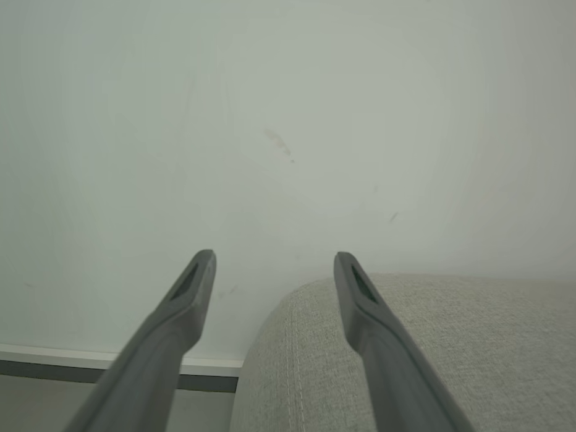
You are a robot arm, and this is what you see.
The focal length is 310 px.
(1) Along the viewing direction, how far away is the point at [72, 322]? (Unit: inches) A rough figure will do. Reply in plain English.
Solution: From the viewpoint of this photo, the point at [72, 322] is 17 in away.
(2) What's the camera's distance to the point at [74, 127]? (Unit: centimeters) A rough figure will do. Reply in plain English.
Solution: The point at [74, 127] has a depth from the camera of 34 cm.
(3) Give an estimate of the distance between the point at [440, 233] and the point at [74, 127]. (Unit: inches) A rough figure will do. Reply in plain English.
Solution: The 3D distance between the point at [440, 233] and the point at [74, 127] comes to 19 in.
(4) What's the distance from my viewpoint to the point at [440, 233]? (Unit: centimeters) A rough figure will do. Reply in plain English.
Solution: The point at [440, 233] sits 41 cm from the camera.
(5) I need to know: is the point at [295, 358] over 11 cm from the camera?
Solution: yes
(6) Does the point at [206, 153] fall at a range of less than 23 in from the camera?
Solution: yes
